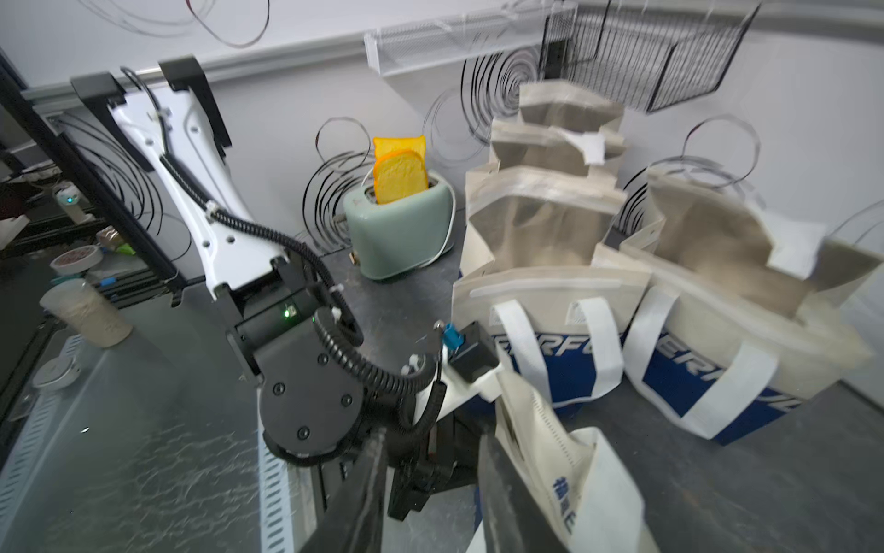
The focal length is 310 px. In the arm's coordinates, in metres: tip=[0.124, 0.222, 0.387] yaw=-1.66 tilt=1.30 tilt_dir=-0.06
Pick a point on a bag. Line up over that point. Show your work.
Bag: at (741, 340)
Spot straight below the gripper: below the picture
Offset right in the picture ≈ 0.274 m
Offset up in the picture ≈ 0.143 m
Picture right, in the arm's axes = (cos(yaw), sin(yaw)) = (cos(-1.66), sin(-1.66)) = (-0.089, -0.996)
Picture up, in the arm's axes = (-sin(yaw), cos(yaw)) = (0.996, -0.089)
Move = offset right × picture right + offset up × picture up = 0.274 × (-0.089, -0.996) + 0.143 × (0.996, -0.089) = (0.118, -0.286) m
New position = tip + move = (0.124, 0.222) + (0.118, -0.286) = (0.242, -0.064) m
Length of the move = √(0.118² + (-0.286)²) = 0.309 m
Lined up before moving (within 0.02 m)? 0.309 ≥ 0.02, so no
